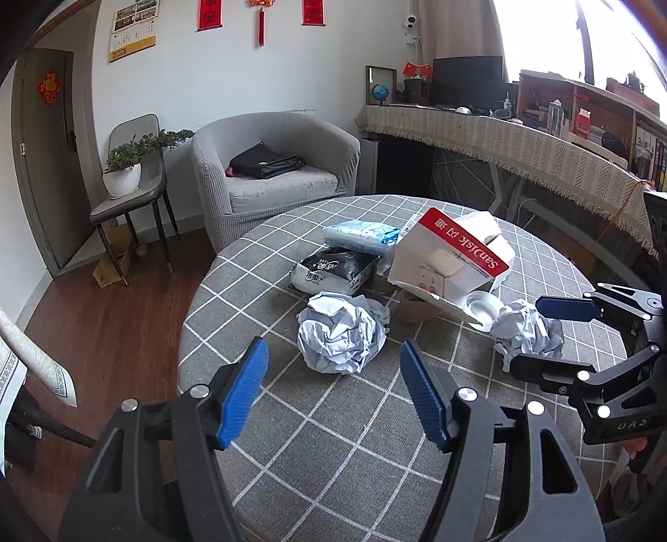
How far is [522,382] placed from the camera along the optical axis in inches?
5.35

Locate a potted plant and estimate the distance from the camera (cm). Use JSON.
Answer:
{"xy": [125, 175], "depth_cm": 85.7}

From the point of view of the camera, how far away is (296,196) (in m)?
1.020

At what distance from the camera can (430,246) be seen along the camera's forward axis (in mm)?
170

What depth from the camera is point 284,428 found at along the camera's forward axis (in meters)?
0.126

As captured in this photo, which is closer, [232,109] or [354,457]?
[354,457]

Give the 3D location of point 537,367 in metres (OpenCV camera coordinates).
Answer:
(0.114, 0.050, 0.100)

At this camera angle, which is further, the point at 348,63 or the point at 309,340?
the point at 348,63

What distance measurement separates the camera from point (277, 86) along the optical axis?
3.905 ft

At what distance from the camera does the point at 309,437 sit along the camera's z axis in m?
0.121

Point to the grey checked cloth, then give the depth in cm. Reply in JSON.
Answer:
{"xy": [334, 438], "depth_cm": 12.1}

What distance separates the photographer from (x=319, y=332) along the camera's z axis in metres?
0.141

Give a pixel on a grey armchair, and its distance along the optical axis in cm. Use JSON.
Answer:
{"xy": [285, 194], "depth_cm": 98.9}

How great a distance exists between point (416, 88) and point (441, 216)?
1.760 m

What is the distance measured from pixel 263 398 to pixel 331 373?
47mm

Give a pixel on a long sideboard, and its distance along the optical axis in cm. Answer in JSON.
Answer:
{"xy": [521, 146], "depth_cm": 61.5}

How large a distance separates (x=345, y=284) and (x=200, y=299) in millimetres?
130

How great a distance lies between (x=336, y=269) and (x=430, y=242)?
2.83 inches

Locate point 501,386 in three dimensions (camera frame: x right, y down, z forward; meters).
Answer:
(0.118, 0.077, 0.138)

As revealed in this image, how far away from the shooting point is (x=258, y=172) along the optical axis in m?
1.065

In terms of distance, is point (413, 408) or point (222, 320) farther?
point (222, 320)
